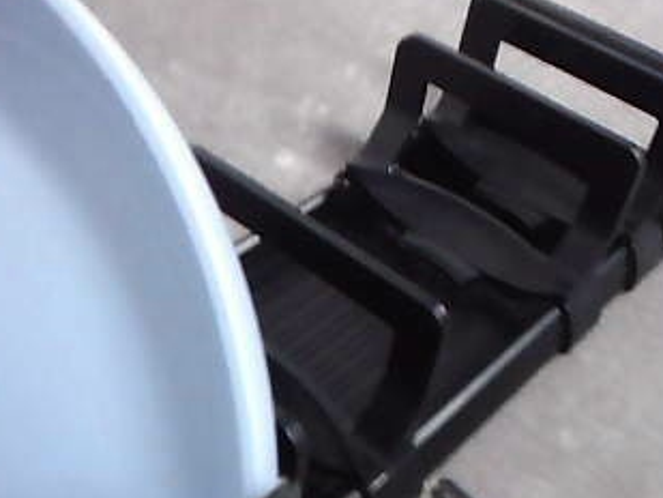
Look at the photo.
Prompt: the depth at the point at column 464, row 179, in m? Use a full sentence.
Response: Seen from the camera, the point at column 464, row 179 lies at a depth of 0.410 metres.

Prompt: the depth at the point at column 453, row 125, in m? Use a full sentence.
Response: Seen from the camera, the point at column 453, row 125 lies at a depth of 0.427 metres.

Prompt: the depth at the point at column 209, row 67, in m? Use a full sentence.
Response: Seen from the camera, the point at column 209, row 67 lies at a depth of 0.492 metres.

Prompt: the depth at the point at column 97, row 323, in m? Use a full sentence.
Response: Seen from the camera, the point at column 97, row 323 lies at a depth of 0.178 metres.

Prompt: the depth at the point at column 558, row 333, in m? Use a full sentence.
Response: Seen from the camera, the point at column 558, row 333 lies at a depth of 0.356 metres.

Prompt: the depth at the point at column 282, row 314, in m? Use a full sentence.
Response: Seen from the camera, the point at column 282, row 314 lies at a depth of 0.350 metres.

